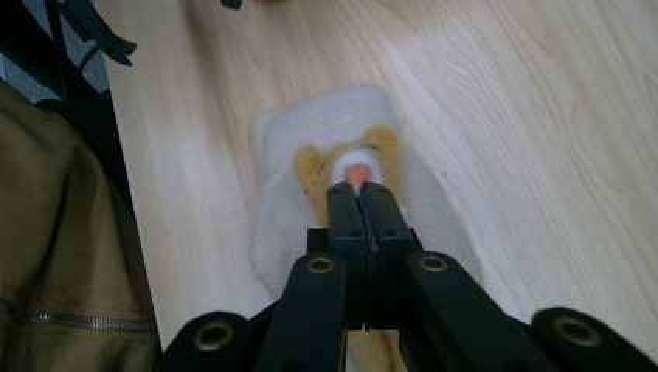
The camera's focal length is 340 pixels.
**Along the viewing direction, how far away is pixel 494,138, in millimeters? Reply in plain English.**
Measured from the camera, pixel 494,138 is 262 millimetres away.

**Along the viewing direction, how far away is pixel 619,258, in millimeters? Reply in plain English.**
Measured from the camera, pixel 619,258 is 241 millimetres away.

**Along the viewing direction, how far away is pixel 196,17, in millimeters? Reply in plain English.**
Measured from the camera, pixel 196,17 is 293 millimetres away.

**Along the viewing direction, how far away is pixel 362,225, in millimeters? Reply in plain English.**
Measured from the camera, pixel 362,225 is 87 millimetres away.

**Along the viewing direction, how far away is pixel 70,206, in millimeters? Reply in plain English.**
Measured from the camera, pixel 70,206 is 280 millimetres away.

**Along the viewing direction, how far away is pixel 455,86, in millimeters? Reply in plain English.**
Measured from the camera, pixel 455,86 is 272 millimetres away.

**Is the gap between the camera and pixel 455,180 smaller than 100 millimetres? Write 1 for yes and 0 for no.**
0

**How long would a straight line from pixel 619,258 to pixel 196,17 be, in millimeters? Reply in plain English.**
Straight-line distance, pixel 619,258 to pixel 196,17: 385 millimetres.

